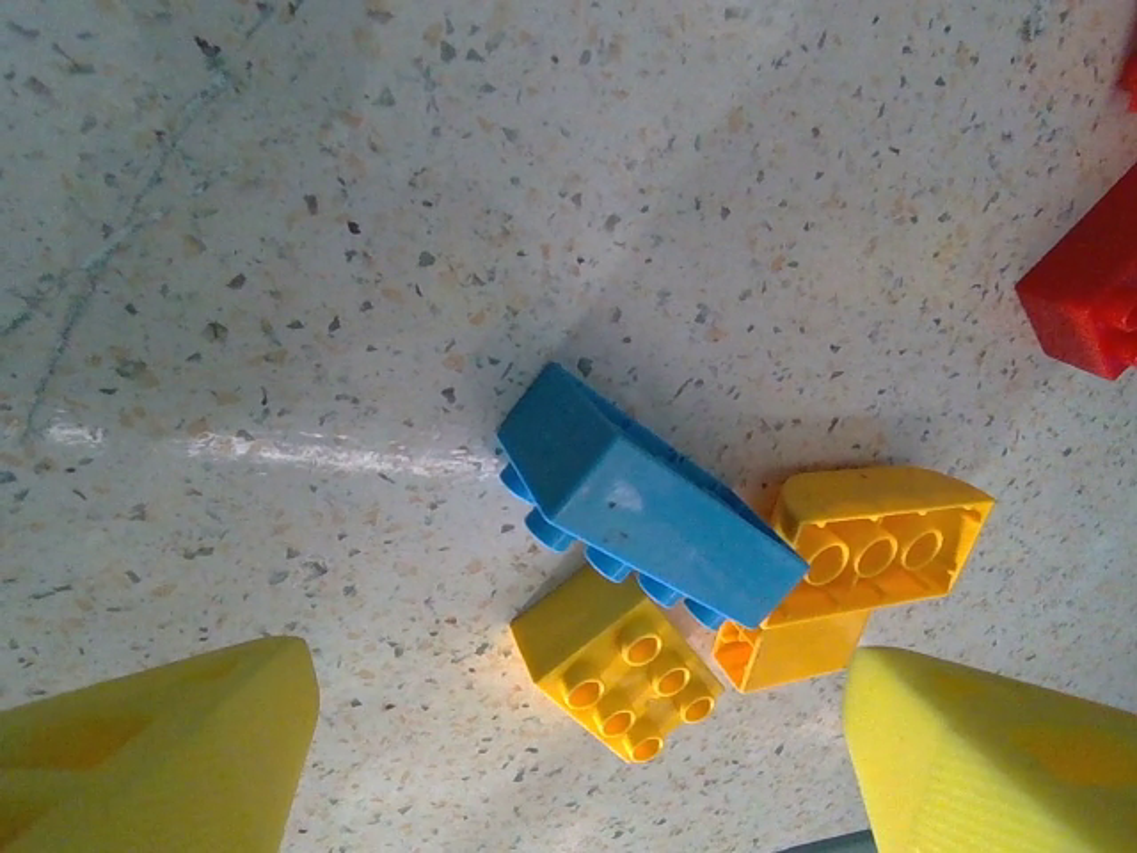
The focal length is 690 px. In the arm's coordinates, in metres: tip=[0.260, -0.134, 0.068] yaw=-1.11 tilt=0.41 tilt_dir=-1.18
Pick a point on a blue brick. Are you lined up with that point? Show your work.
Blue brick: at (644, 512)
Spot straight below the gripper: (465, 467)
Error right in the picture ≈ 0.024 m
Error up in the picture ≈ 0.003 m
Picture right, in the arm's axes = (cos(yaw), sin(yaw)) = (cos(-1.11), sin(-1.11)) = (0.445, -0.896)
Picture up, in the arm's axes = (-sin(yaw), cos(yaw)) = (0.896, 0.445)
Move = error right × picture right + error up × picture up = 0.024 × (0.445, -0.896) + 0.003 × (0.896, 0.445) = (0.013, -0.020) m
Goal = tip + move = (0.260, -0.134) + (0.013, -0.020) = (0.273, -0.154) m
Length of the move = √(0.013² + (-0.020)²) = 0.024 m
Lined up (within 0.02 m)? 0.024 ≥ 0.02, so no
